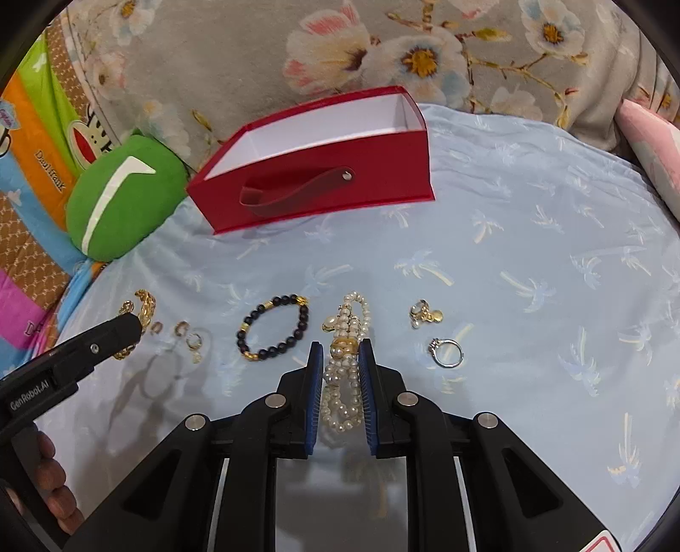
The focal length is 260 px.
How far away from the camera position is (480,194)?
11.25 inches

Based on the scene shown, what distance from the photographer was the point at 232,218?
35.1 centimetres

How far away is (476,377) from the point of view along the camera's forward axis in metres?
0.145

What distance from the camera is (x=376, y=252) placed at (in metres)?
0.253

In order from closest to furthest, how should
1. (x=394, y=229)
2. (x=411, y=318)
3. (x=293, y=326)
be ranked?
(x=411, y=318) < (x=293, y=326) < (x=394, y=229)

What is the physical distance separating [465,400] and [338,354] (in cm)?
8.6

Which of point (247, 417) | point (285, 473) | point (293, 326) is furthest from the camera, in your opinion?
point (293, 326)

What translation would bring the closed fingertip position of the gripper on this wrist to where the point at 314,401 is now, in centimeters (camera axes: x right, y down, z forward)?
(-1.0, 0.2, -4.9)

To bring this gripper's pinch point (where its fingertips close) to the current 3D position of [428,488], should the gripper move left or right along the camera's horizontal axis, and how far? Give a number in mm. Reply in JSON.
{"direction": "right", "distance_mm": 18}

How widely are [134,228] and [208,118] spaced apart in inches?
11.90

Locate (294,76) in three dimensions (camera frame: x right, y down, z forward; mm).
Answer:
(-92, -410, 391)

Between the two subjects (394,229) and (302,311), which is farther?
(394,229)

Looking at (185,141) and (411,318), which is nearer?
(411,318)

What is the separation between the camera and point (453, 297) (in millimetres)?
194

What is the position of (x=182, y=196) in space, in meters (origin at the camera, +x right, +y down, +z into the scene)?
(-0.393, -0.219, 0.536)

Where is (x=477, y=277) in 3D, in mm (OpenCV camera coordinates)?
(114, -7, 202)

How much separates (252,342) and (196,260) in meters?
0.198

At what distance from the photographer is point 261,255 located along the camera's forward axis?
0.296 meters

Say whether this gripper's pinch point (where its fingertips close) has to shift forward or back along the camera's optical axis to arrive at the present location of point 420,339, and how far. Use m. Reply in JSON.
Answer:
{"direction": "forward", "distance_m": 0.047}

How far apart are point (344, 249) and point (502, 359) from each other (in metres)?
0.181

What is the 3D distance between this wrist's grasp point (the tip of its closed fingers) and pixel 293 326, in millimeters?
90

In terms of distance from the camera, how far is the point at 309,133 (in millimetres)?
466

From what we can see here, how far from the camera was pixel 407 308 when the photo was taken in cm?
19.7

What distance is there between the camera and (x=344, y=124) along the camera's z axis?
0.444 meters

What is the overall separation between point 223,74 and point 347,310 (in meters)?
0.556

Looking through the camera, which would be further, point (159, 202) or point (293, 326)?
point (159, 202)

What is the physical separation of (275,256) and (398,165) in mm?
172
